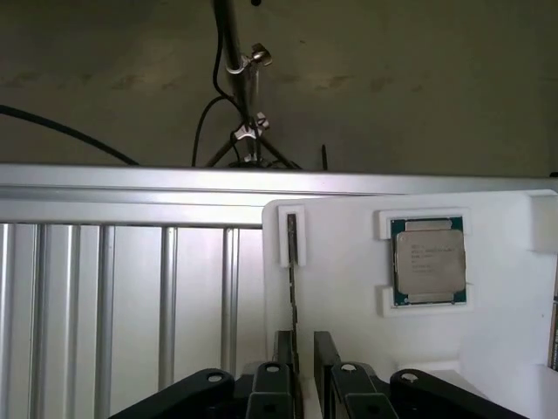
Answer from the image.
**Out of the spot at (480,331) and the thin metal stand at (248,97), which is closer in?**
Looks like the spot at (480,331).

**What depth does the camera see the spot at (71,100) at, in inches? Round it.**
42 inches from the camera.

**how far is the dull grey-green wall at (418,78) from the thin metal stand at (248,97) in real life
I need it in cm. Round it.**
About 86 centimeters.

